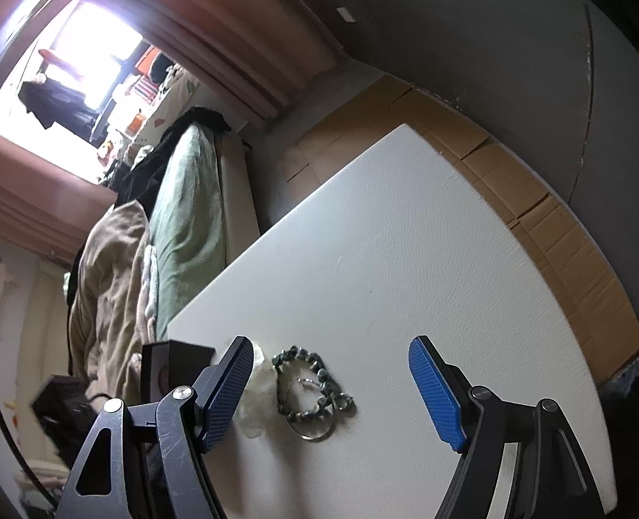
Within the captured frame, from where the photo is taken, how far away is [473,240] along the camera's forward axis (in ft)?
0.471

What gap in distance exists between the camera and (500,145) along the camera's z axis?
555 mm

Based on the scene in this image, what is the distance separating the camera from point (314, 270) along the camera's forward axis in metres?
0.218

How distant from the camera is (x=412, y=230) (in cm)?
17.4

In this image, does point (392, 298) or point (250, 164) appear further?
point (250, 164)

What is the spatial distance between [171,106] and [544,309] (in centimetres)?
171.6

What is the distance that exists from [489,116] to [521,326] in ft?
2.269

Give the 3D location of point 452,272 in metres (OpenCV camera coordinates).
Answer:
(0.082, 0.007, 0.147)

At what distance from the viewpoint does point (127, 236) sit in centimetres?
55.0

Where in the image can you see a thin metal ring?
[313, 427]

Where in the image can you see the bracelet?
(309,359)

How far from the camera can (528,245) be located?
1.471 ft

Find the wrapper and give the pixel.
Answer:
(251, 414)

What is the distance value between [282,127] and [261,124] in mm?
145

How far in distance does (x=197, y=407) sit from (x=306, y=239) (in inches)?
7.17

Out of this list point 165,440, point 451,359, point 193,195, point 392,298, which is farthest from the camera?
point 193,195

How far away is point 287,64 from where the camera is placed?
1112mm

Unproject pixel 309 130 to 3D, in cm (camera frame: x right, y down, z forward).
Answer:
(-5.3, -60.6, 112.5)

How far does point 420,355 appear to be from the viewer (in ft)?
0.300

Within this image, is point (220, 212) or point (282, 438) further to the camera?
point (220, 212)
